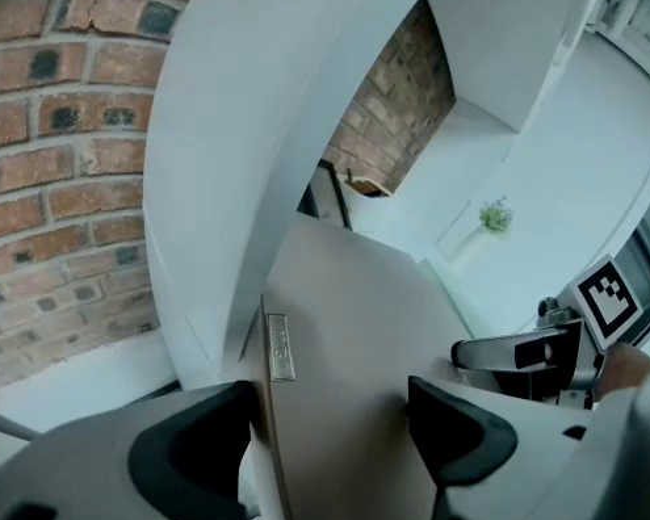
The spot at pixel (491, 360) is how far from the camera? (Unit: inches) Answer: 4.6
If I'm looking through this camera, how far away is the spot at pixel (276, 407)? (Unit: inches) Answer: 2.4
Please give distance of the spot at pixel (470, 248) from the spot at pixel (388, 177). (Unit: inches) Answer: 16.9
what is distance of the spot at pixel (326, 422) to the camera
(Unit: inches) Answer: 2.5
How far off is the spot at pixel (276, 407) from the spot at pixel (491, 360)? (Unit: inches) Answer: 6.5
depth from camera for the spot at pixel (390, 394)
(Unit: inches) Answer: 3.4
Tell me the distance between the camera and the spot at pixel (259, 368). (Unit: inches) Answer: 2.9
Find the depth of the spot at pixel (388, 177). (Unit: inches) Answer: 29.9
